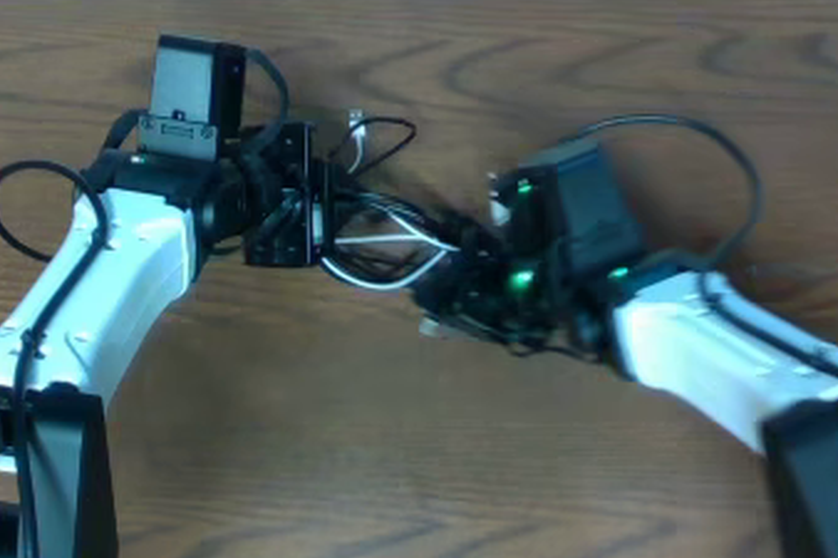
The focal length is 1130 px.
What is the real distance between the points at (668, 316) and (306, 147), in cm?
29.0
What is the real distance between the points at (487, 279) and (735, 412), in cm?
28.3
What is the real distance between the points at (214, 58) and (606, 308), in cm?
28.5
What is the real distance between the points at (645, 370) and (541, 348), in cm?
20.3
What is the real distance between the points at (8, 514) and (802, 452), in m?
0.35
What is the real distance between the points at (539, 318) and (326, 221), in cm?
16.7
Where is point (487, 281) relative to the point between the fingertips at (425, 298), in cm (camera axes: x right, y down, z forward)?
4.0, -0.5, -9.4
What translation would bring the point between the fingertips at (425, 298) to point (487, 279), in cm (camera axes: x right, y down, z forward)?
4.0, -0.7, -9.4
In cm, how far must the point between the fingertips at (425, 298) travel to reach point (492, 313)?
10.4
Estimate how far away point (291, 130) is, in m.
0.80
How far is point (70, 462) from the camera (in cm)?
48.1
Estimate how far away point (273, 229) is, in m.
0.79
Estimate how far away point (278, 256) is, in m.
0.82
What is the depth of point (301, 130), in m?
0.79
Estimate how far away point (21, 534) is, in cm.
49.1
